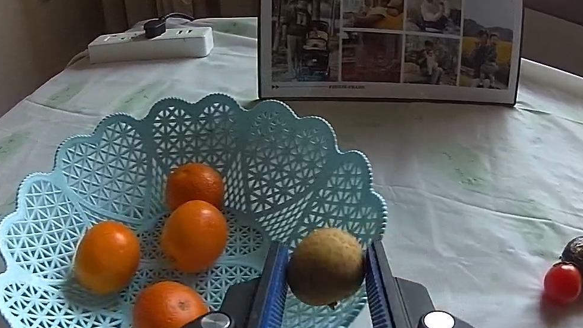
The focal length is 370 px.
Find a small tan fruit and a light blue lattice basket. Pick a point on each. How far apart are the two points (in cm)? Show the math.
Small tan fruit: pixel (326, 267), depth: about 10.9 cm
Light blue lattice basket: pixel (289, 181), depth: about 24.0 cm
Gap across the image: about 3.0 cm
Depth gap = 24.0 - 10.9 = 13.1 cm
Total distance = sqrt(gap across the image^2 + depth gap^2) = sqrt(3.0^2 + 13.1^2) = 13.4 cm
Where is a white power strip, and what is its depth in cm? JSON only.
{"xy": [190, 40], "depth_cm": 43.6}
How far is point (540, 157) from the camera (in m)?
0.313
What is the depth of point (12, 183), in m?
0.243
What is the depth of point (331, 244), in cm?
11.2
